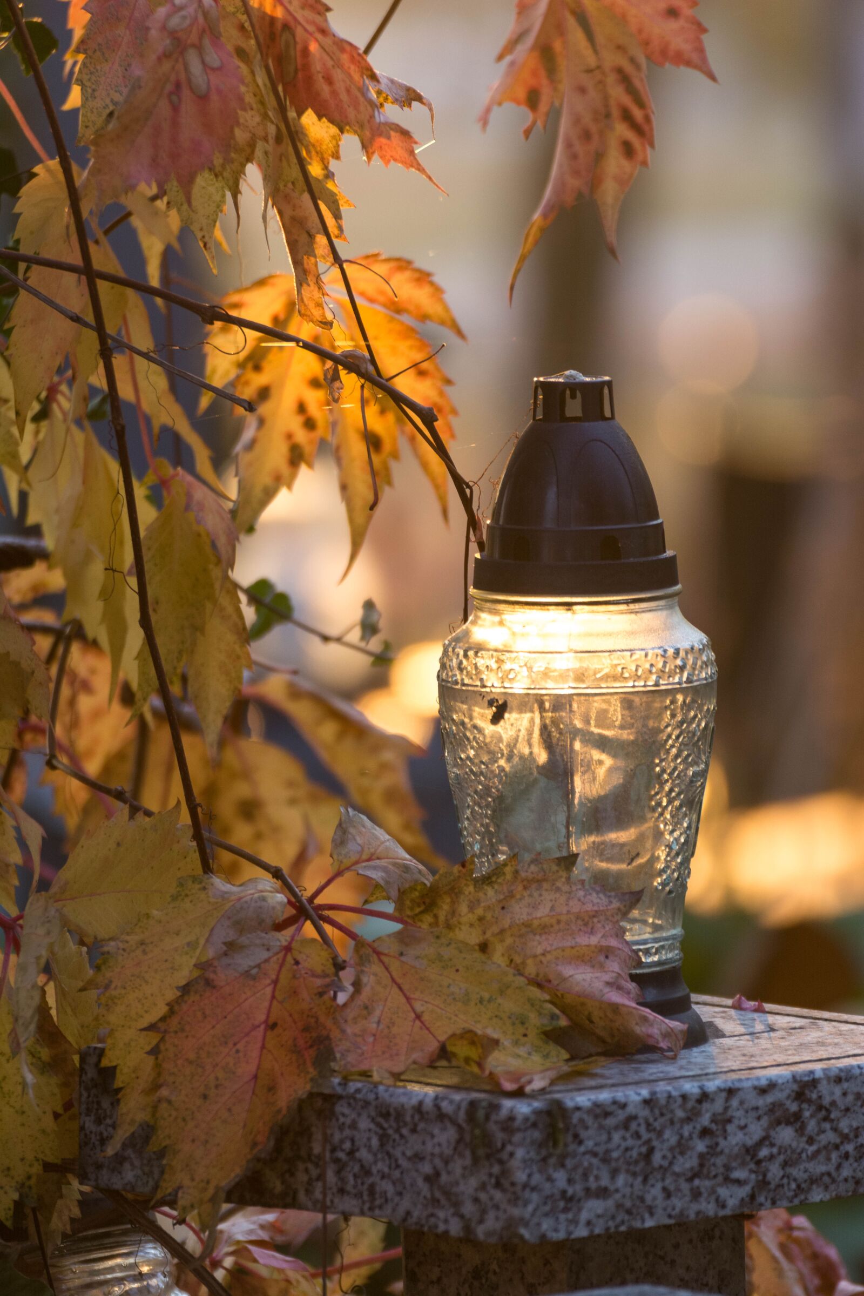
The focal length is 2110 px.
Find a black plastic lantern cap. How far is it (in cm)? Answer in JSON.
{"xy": [575, 504], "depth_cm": 74.0}
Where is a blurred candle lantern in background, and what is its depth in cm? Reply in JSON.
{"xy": [585, 682], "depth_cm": 74.9}
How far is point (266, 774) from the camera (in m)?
1.018
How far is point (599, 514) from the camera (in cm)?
74.2
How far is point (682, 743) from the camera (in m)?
0.771
